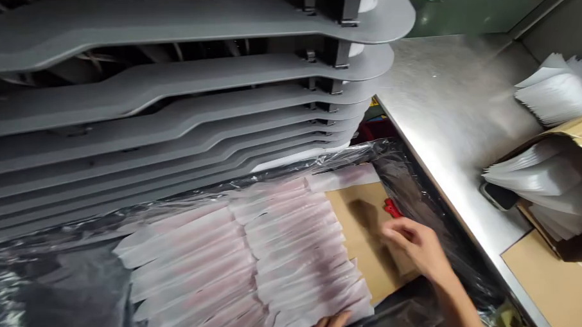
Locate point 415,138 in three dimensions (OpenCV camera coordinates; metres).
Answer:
(0.210, -0.058, 0.328)

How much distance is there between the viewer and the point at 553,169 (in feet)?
0.62

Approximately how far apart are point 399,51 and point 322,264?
26.17 inches

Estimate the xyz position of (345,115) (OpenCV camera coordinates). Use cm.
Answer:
(6.3, -7.9, 25.7)

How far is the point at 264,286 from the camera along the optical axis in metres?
0.53

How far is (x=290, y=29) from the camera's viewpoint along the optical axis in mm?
130

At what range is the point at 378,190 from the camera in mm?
585

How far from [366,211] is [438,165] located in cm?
32.8

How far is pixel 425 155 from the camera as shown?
316 millimetres

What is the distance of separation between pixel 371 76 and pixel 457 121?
0.954 feet

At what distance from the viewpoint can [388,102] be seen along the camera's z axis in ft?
1.16

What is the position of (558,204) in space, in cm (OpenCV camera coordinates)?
(37.8, 8.9, 18.8)

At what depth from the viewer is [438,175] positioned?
0.996 ft

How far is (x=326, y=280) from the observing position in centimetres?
50.4

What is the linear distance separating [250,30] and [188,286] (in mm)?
621

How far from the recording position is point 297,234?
552 mm

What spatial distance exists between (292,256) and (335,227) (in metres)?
0.12
